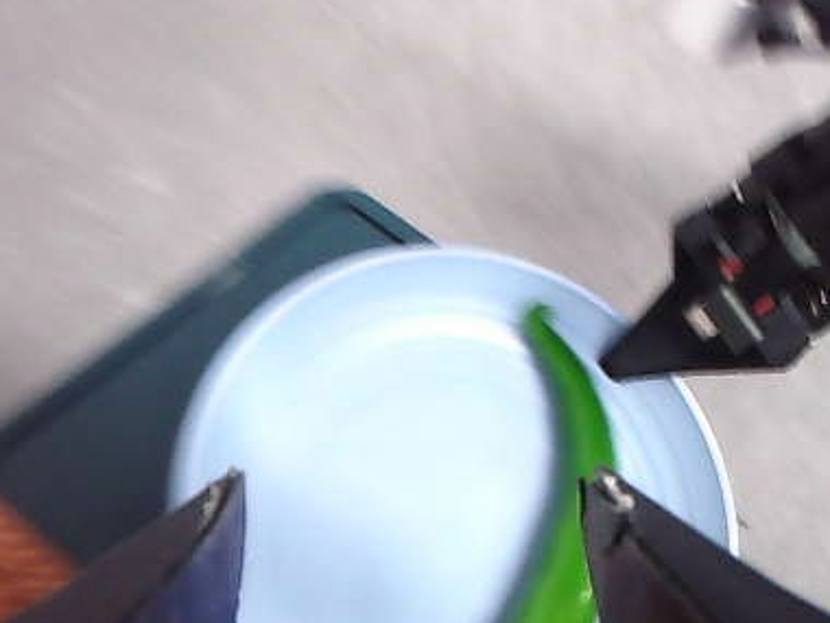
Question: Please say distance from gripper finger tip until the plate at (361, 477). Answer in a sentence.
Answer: From the fingertips, the distance to the plate at (361, 477) comes to 9.7 inches.

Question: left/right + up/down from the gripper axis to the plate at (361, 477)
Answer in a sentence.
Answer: To center the plate at (361, 477) on the tool axis, the gripper moves 0.9 inches left and 4.6 inches down.

